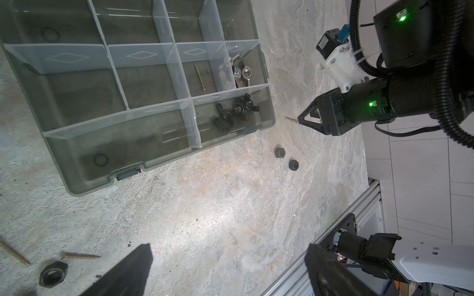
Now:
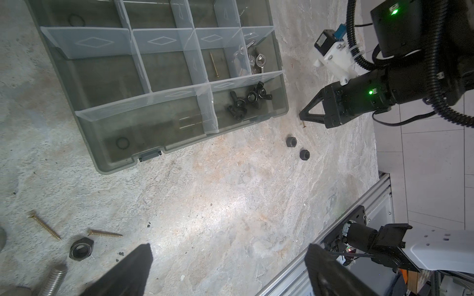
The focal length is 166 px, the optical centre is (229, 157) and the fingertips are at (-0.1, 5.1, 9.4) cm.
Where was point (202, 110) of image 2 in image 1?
[186, 123]
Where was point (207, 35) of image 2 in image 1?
[190, 49]
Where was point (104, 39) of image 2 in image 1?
[78, 55]
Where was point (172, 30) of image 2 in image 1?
[152, 45]
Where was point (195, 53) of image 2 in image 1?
[177, 67]
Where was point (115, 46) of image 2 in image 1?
[91, 60]
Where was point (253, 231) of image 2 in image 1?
[241, 245]
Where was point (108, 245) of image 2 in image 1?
[84, 268]
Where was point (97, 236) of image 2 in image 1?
[71, 260]
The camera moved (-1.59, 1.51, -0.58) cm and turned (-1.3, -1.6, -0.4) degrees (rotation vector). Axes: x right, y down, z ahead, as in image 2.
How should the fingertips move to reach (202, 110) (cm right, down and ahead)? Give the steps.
In image 1: (186, 123)
Lens distortion: small
With the camera's turn undone = (186, 123) rotated by (1.3, 1.6, 0.4) degrees = (191, 119)
Parallax in x = 191 - 202 = -11 px
Pixels from centre = 191 - 229 = -38 px
Depth = (focal length · move right - pixels from centre · move ahead) / parallax = (166 · (-1.59) - (-38) · (-0.58)) / (-11) = (-263.94 - 22.04) / (-11) = -285.98 / (-11) = 26.0 cm
Right of the camera ≈ -4.1 cm
Down from the camera ≈ -6.9 cm
From the fingertips = (right, down, depth) - fingertips = (-4.1, -6.9, 26.0) - (-0.1, 5.1, 9.4) = (-4.0, -12.0, 16.6) cm
Between the fingers? no
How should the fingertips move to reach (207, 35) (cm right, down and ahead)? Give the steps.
In image 1: (190, 49)
Lens distortion: small
With the camera's turn undone = (190, 49) rotated by (1.3, 1.6, 0.4) degrees = (195, 44)
Parallax in x = 195 - 207 = -12 px
Pixels from centre = 195 - 229 = -34 px
Depth = (focal length · move right - pixels from centre · move ahead) / parallax = (166 · (-1.59) - (-34) · (-0.58)) / (-12) = (-263.94 - 19.72) / (-12) = -283.66 / (-12) = 23.6 cm
Right of the camera ≈ -3.0 cm
Down from the camera ≈ -16.3 cm
From the fingertips = (right, down, depth) - fingertips = (-3.0, -16.3, 23.6) - (-0.1, 5.1, 9.4) = (-2.9, -21.4, 14.2) cm
Between the fingers? no
